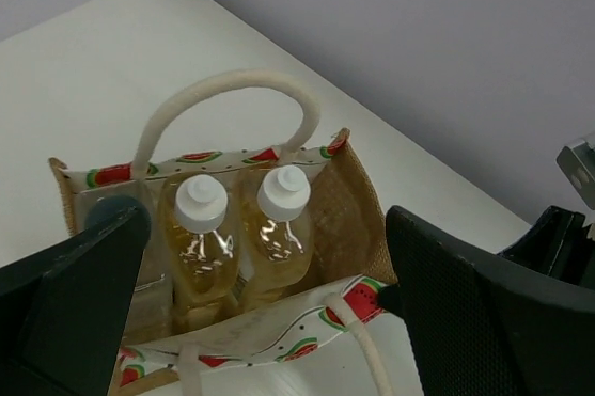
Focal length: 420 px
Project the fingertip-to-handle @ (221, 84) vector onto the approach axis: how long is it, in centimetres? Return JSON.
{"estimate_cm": 7.1}
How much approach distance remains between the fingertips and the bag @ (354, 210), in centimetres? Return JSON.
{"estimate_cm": 10.2}
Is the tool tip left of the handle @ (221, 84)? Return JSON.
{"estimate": false}
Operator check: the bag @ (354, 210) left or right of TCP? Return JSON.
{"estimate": "right"}
